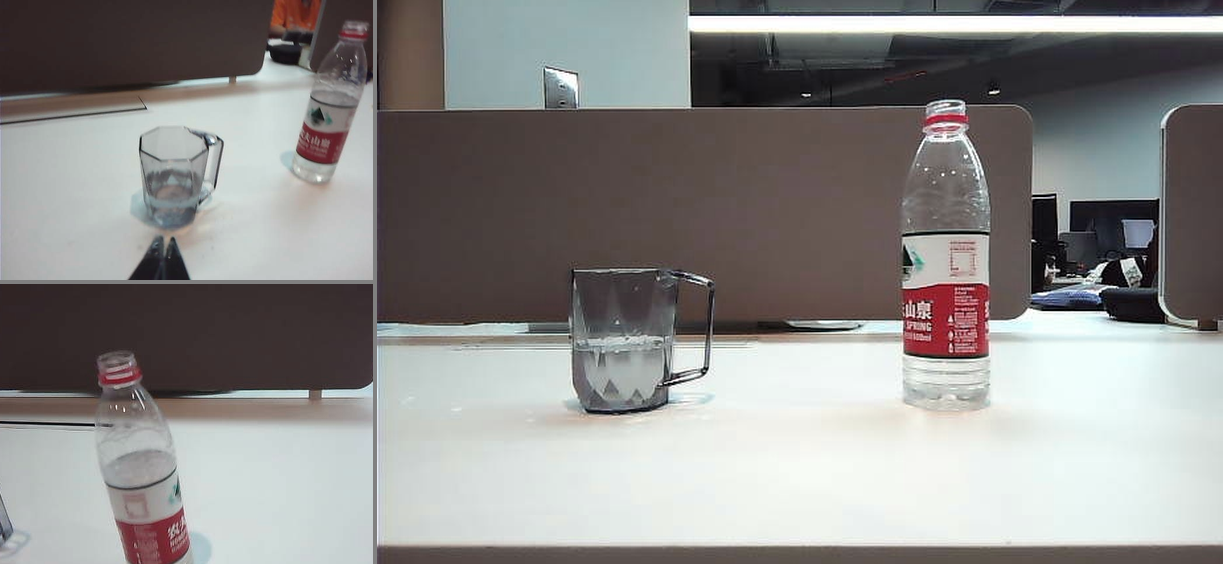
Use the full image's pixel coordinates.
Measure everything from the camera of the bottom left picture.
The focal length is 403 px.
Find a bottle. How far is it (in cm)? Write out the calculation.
Position in the image: (143, 479)
Edges: (105, 482), (176, 464)
Apparent size = sqrt((176 - 105)^2 + (482 - 464)^2) = 73 px
Physical size ≈ 6.0 cm
Distance from the camera = focal length * physical size / apparent size = 403 * 6.0 / 73 = 33.1 cm
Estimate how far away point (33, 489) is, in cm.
58.4
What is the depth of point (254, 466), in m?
0.572
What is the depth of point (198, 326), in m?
0.725
